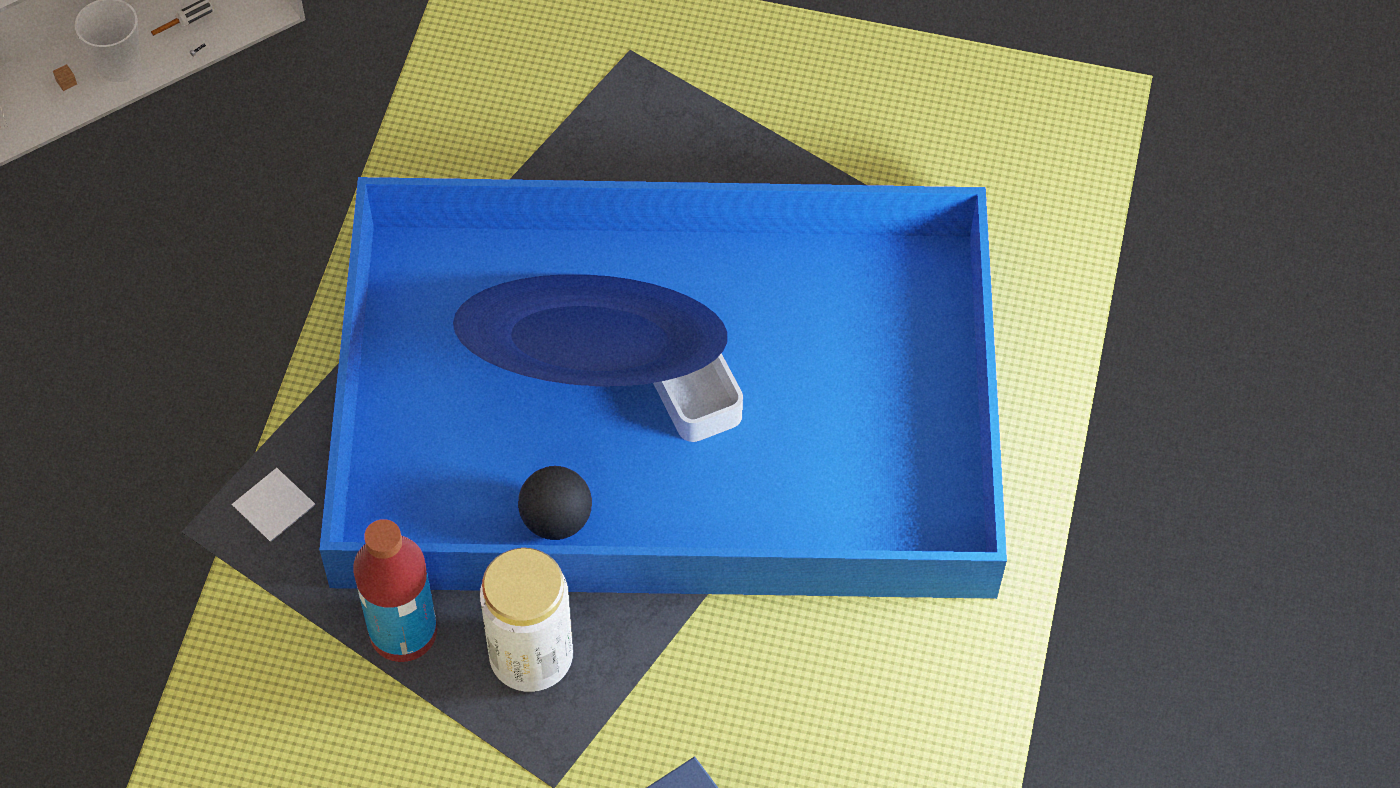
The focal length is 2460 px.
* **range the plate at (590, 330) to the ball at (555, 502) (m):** 0.19
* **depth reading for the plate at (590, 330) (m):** 2.29
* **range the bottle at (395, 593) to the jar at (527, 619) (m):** 0.12
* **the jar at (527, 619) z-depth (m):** 2.04
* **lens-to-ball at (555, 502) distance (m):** 2.18
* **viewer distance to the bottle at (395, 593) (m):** 2.06
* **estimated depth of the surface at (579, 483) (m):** 2.20
